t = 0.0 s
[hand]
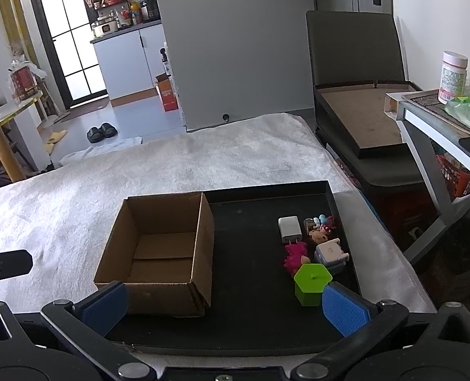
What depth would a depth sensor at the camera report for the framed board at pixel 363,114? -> roughly 31.9in
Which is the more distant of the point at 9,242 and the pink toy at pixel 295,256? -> the point at 9,242
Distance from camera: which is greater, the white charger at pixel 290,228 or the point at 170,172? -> the point at 170,172
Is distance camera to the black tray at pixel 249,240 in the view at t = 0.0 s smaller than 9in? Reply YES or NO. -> NO
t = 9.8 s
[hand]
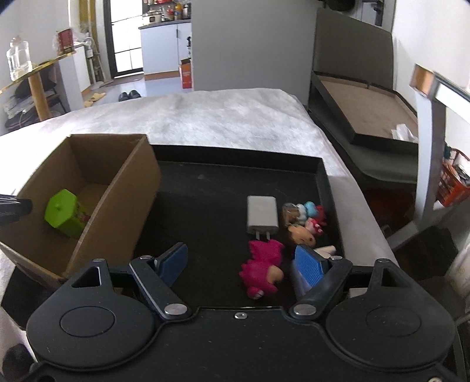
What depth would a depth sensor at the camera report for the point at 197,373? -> roughly 1.3in
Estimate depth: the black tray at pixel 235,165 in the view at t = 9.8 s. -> roughly 13.1in
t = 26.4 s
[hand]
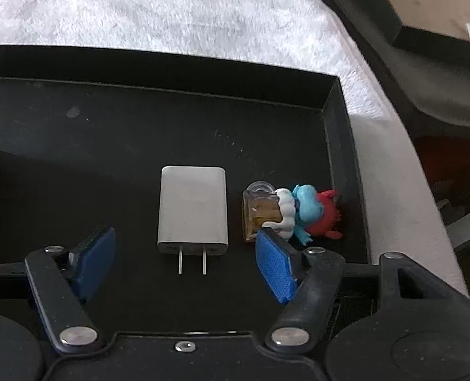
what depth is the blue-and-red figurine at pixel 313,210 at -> roughly 7.1in
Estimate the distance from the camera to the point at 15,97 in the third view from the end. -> roughly 41.0in
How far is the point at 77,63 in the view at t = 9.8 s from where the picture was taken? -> roughly 67.9in
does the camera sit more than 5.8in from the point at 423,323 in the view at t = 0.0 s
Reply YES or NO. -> NO
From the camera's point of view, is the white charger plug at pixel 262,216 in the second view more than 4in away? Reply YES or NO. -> YES
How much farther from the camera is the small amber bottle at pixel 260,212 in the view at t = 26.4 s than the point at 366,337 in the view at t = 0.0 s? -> 4.5in
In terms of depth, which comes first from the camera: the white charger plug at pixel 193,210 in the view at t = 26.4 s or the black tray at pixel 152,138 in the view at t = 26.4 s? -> the white charger plug
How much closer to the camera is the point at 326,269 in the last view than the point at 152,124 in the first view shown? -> 82.2in
